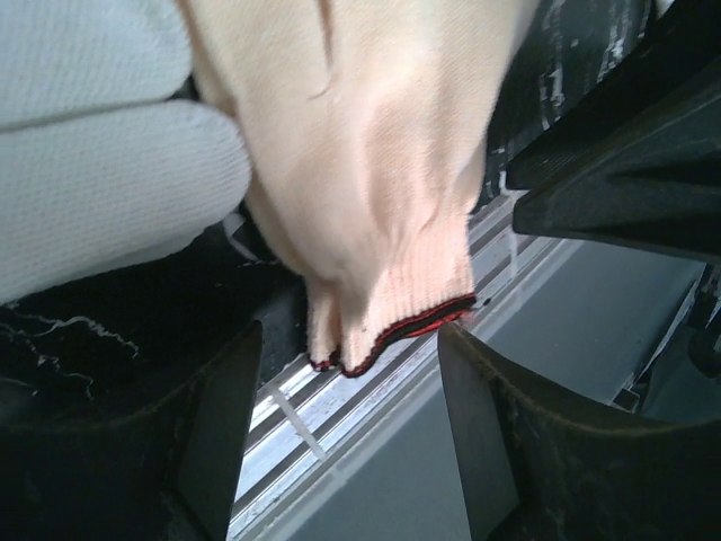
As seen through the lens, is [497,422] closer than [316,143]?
Yes

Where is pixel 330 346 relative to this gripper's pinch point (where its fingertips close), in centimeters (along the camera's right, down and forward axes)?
(-0.7, 0.8, 1.6)

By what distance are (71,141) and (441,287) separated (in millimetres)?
138

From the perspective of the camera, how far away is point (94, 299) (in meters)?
0.116

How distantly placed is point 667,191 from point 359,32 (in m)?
0.109

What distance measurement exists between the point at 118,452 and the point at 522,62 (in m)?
0.211

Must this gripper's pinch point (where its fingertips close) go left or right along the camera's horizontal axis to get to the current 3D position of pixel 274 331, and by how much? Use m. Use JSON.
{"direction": "left", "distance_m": 0.028}

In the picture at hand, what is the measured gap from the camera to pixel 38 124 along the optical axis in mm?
88

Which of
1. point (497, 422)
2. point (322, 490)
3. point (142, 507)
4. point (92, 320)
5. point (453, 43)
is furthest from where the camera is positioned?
point (322, 490)

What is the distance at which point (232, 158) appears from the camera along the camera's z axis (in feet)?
0.371

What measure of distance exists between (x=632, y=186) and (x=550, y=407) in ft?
0.339

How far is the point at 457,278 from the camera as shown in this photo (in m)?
0.189

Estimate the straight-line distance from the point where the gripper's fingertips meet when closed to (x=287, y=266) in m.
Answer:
0.031

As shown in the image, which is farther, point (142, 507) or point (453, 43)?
point (453, 43)

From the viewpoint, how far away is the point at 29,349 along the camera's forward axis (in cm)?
11.0

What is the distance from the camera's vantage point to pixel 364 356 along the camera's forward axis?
16.5 centimetres

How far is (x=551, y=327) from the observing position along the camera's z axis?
349mm

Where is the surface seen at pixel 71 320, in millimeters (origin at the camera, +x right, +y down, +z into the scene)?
(-73, 12, 114)

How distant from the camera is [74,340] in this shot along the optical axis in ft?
0.383

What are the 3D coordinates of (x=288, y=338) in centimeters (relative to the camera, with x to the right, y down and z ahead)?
(-2.4, 2.4, 16.8)

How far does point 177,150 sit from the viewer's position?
103 millimetres

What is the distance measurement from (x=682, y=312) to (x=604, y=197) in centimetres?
76.8

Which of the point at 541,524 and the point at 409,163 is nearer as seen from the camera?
the point at 541,524

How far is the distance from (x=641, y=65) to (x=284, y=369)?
0.175 metres

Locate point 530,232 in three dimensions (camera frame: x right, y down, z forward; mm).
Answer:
(66, -15, 163)

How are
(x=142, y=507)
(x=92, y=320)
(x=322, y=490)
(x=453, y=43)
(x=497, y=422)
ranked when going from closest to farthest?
1. (x=142, y=507)
2. (x=497, y=422)
3. (x=92, y=320)
4. (x=453, y=43)
5. (x=322, y=490)

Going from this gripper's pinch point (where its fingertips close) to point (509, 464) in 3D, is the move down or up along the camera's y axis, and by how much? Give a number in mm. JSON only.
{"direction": "down", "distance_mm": 17}
